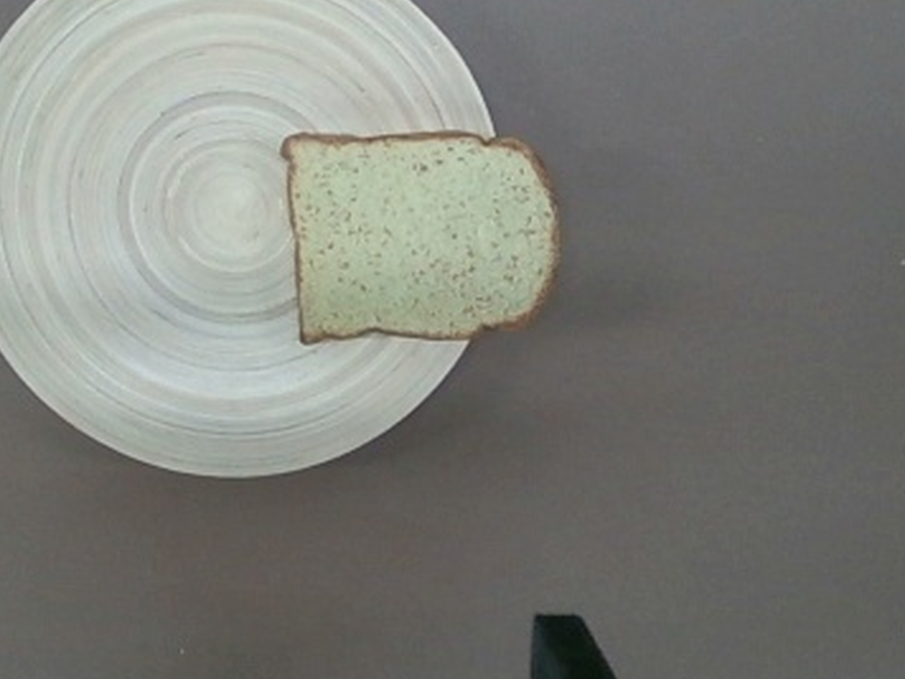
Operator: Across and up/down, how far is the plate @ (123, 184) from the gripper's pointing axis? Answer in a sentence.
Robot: The alignment correction needed for the plate @ (123, 184) in the gripper frame is 94 mm to the left and 70 mm up.
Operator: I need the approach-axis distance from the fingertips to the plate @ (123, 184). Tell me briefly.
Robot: 399 mm ahead.
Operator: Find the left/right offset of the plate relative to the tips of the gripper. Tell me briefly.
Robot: Estimate: 94 mm to the left.
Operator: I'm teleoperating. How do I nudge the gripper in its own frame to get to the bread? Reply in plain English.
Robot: Should be 73 mm to the right, 44 mm up and 359 mm forward.
